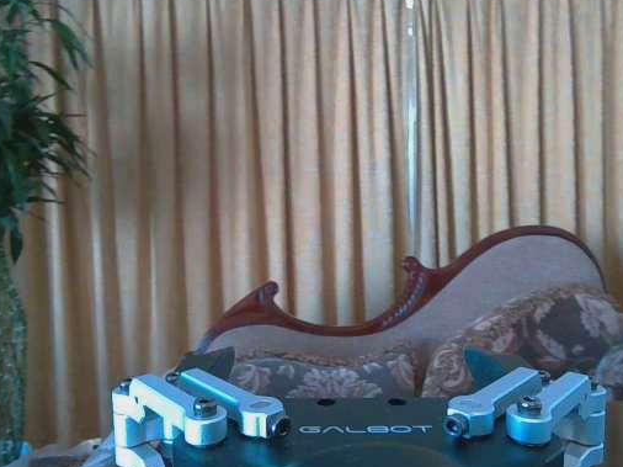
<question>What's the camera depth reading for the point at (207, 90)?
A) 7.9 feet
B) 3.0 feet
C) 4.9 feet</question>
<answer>A) 7.9 feet</answer>
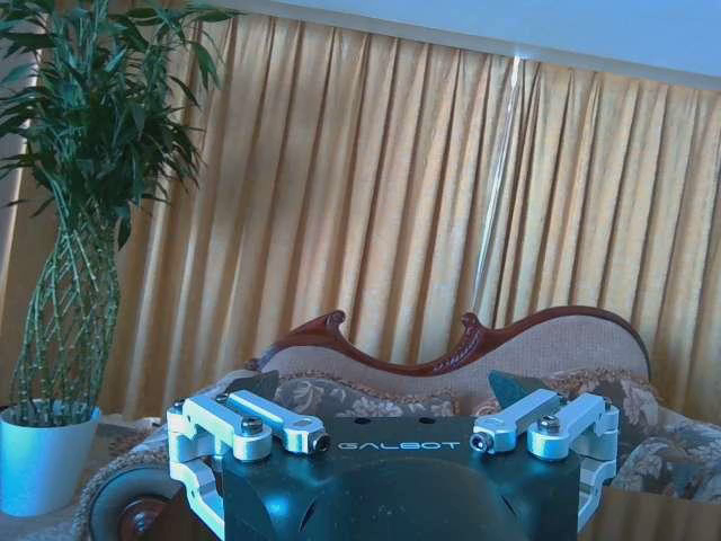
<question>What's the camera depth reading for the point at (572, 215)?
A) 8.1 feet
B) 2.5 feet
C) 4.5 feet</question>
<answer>A) 8.1 feet</answer>
